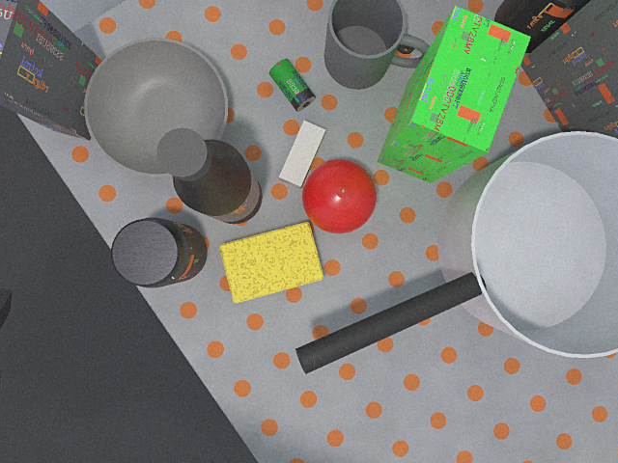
Determine whether the spot at pixel (251, 238) is located at a distance greater than 20 cm from the camera. Write 1 for yes and 0 for no. 1
please estimate depth for the bowl @ (152, 101)
[centimeters] Approximately 52.7 cm
Can you estimate how far the mug @ (367, 38) is from the spot at pixel (307, 330)? [centimeters] Approximately 32.8 cm
Say which is nearer to the lens: the mug @ (367, 38) or the box @ (454, 96). The box
Distance of the block @ (302, 154) from the lens? [centimeters] Approximately 51.0 cm
Of the spot at pixel (105, 5) and the spot at pixel (307, 330), which sits deeper in the scene? The spot at pixel (105, 5)
